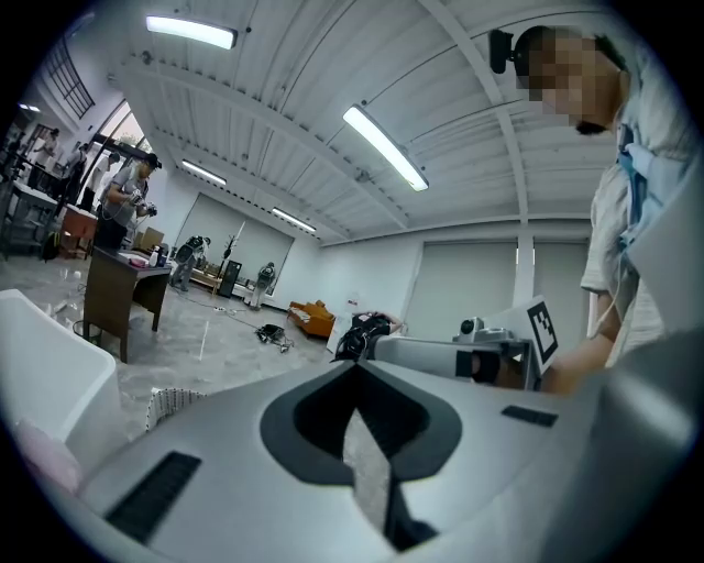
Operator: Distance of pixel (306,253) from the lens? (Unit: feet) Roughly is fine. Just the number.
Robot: 17
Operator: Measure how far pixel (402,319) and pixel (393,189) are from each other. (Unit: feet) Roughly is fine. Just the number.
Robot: 7
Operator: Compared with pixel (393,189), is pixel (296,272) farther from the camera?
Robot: yes
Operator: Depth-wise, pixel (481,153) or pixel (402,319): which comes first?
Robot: pixel (481,153)
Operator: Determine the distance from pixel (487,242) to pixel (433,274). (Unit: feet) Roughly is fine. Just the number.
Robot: 3
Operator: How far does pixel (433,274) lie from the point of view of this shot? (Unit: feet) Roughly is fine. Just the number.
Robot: 9
